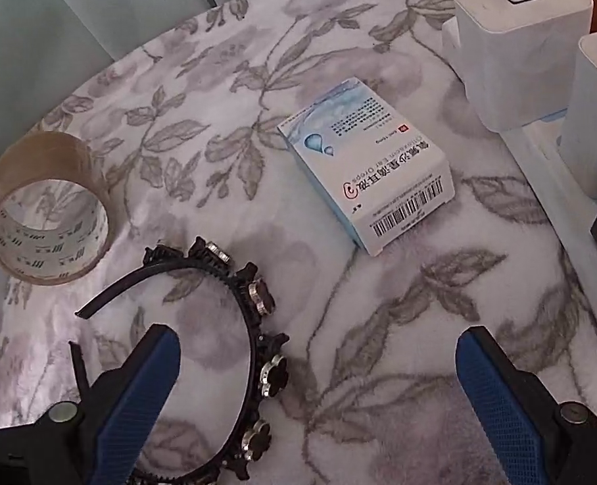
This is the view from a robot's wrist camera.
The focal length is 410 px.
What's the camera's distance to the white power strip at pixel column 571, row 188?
118 mm
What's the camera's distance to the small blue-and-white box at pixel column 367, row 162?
156 mm
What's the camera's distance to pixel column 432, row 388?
134 mm
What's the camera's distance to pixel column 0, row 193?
184 mm
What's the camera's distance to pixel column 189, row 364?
181 mm
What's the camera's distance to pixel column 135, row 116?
303 mm
